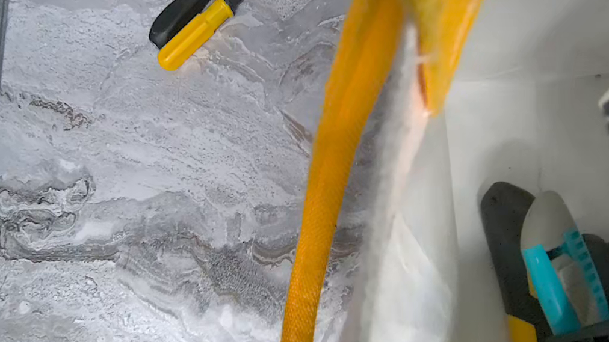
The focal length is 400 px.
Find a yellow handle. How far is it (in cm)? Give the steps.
Pixel: (194, 35)
Opposite edges: (161, 66), (227, 3)
Size in pixels = √((227 − 161)² + (66 − 3)²) = 91 px
Real size ≈ 7.4 cm
Depth = focal length × real size / size in pixels = 400 × 7.4 / 91 = 32.5 cm
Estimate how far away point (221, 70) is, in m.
0.344
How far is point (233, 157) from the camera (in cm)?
32.6
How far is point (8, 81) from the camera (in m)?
0.398
